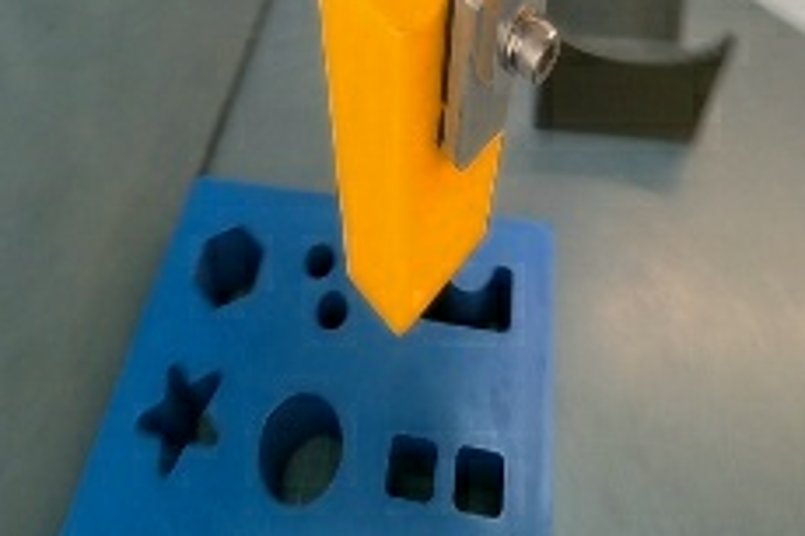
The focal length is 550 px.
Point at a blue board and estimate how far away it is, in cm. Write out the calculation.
Pixel: (267, 446)
Endpoints: (106, 416), (547, 416)
Span in the image = 547 - 106 = 441 px
Actual span: about 22.8 cm
Distance = focal length * actual span / span in the image = 550 * 22.8 / 441 = 28.4 cm
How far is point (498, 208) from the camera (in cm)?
39.1
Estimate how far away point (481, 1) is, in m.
0.112
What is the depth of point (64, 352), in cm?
32.1
